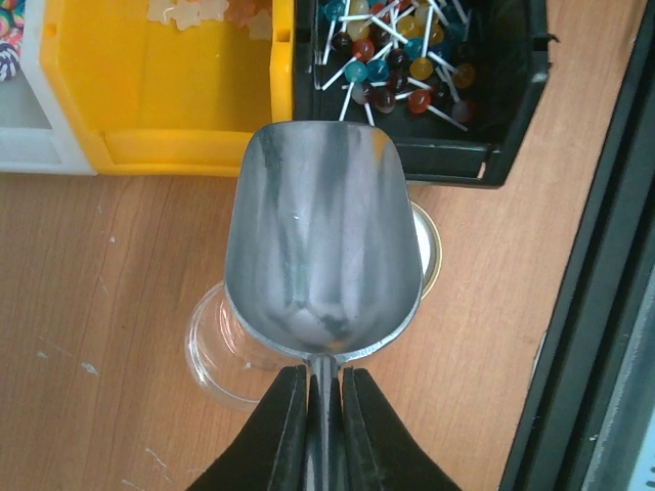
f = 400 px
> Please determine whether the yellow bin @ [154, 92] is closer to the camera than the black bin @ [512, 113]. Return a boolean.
False
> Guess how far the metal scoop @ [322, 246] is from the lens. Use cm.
11.5 centimetres.
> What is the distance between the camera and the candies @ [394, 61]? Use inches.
10.2 inches.
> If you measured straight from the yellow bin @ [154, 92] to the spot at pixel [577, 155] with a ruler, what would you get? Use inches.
11.9 inches.
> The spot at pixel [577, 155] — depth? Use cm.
27.9 centimetres.
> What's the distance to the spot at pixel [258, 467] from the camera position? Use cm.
5.4 centimetres.
